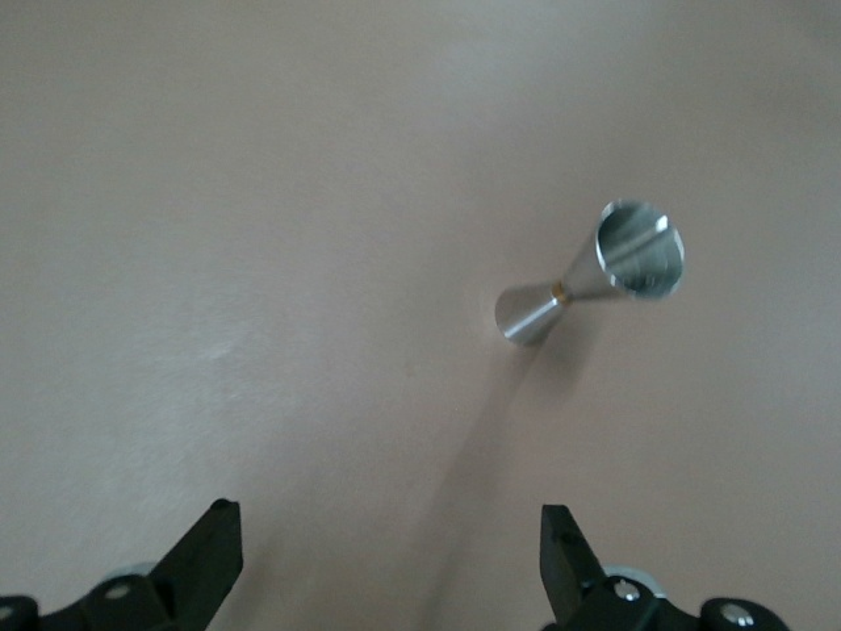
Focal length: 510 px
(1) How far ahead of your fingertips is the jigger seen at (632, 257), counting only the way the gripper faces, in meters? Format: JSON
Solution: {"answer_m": 0.102}
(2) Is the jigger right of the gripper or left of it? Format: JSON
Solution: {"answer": "right"}
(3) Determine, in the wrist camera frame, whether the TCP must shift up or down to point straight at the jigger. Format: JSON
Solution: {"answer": "up"}
